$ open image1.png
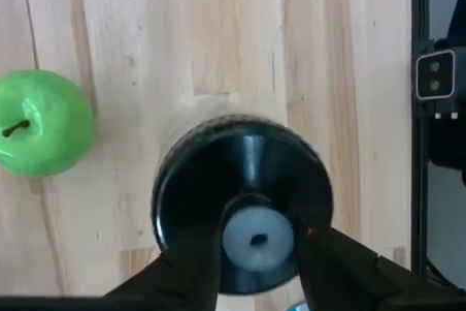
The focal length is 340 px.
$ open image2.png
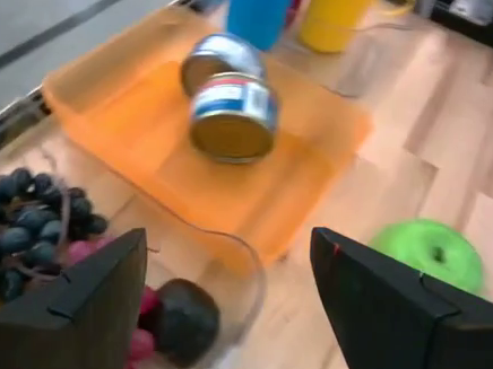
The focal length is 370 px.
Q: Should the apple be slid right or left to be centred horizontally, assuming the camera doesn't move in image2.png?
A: left
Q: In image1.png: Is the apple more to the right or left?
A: left
